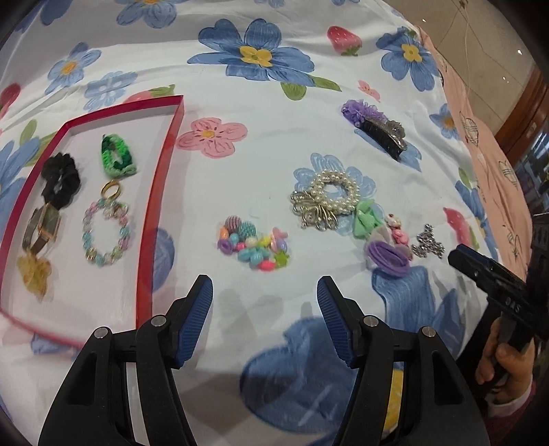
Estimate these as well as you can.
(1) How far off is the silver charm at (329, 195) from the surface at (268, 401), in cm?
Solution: roughly 19.1 centimeters
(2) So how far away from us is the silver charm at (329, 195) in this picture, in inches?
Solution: roughly 8.3 inches
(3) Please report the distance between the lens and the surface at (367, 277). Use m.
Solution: roughly 0.162 meters
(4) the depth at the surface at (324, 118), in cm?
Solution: roughly 29.4 centimeters
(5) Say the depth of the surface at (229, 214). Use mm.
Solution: roughly 178 millimeters
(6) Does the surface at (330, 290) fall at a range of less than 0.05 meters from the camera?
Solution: no
